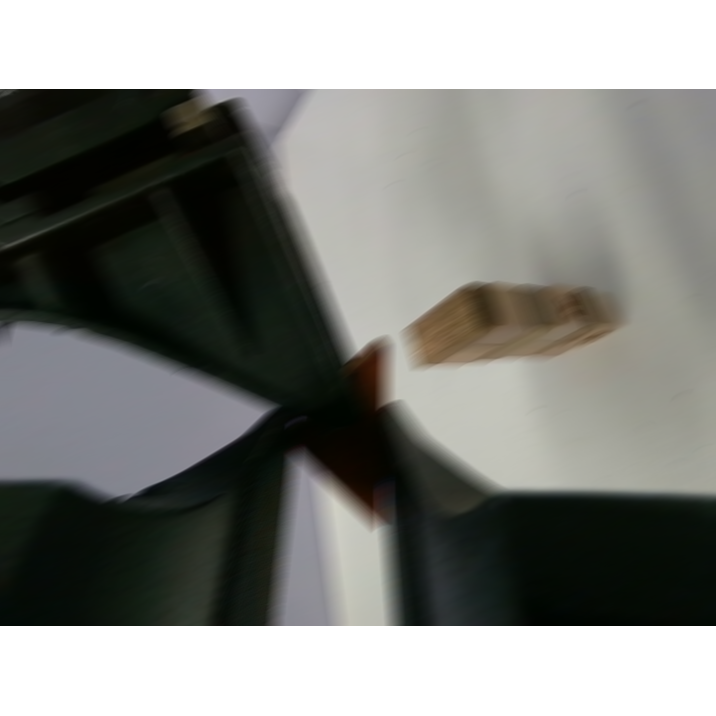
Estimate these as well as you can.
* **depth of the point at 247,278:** 11.6 cm
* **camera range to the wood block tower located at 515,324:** 26.5 cm
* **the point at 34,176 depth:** 10.6 cm
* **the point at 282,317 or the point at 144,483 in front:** The point at 282,317
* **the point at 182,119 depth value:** 10.7 cm
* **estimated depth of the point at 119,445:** 58.2 cm
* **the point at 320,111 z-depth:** 70.3 cm
